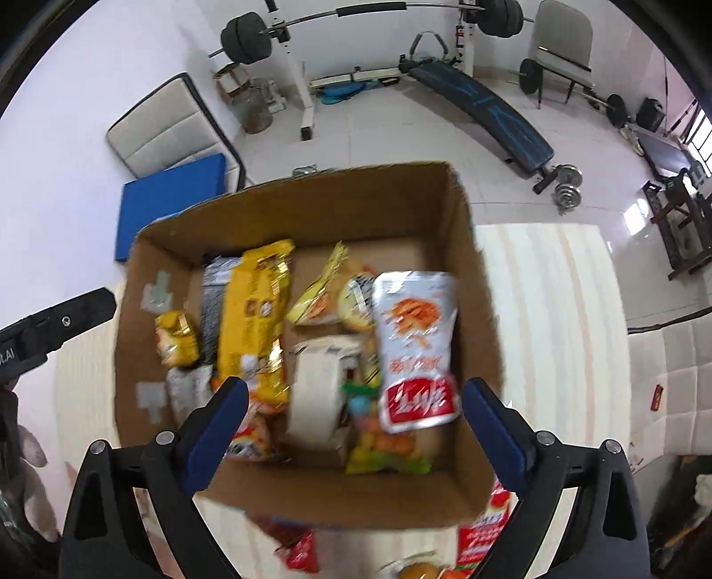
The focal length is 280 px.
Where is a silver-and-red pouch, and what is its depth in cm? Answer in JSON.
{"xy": [416, 343], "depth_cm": 19.9}
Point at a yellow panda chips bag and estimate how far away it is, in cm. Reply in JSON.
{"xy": [177, 339], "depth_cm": 23.9}
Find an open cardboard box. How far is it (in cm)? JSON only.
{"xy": [312, 196], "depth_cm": 20.7}
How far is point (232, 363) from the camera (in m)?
0.24
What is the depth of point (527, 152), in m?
0.93
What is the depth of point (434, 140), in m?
1.15
